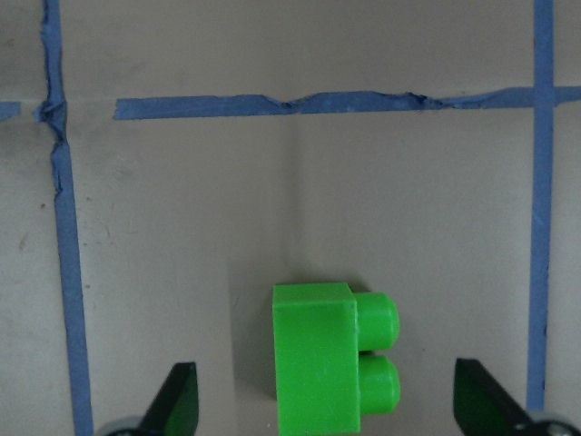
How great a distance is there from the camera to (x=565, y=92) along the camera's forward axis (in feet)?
0.684

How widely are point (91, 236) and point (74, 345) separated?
0.189ft

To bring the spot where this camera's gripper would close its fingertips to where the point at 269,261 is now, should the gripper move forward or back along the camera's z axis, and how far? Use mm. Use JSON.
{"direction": "forward", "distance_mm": 54}

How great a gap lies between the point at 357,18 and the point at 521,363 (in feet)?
0.644

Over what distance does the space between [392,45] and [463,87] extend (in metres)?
0.040

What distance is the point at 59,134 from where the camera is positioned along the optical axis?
0.673ft

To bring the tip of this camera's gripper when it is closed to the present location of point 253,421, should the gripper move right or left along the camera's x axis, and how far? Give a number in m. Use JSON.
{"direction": "left", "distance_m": 0.032}

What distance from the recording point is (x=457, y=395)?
0.143m

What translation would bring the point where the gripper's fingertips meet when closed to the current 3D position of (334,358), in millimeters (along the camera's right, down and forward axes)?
(7, 4, 25)

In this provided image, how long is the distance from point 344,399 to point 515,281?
0.355ft

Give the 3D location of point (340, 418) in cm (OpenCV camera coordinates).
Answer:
(2.2, 8.9, 18.8)

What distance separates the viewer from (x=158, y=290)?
0.704 feet

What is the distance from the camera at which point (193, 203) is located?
0.210 m

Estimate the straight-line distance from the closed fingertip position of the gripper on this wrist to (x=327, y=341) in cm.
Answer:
2.5

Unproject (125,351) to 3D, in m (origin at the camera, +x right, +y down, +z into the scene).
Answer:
(-0.086, 0.069, 0.218)

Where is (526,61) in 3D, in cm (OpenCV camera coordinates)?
(11.5, -7.7, 20.6)

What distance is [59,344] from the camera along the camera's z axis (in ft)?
0.711

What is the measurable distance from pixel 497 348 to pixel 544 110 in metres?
0.124

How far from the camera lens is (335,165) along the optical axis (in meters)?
0.210

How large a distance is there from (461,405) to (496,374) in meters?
0.102

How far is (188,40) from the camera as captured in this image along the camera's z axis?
0.662ft

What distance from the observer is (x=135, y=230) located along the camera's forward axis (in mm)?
211
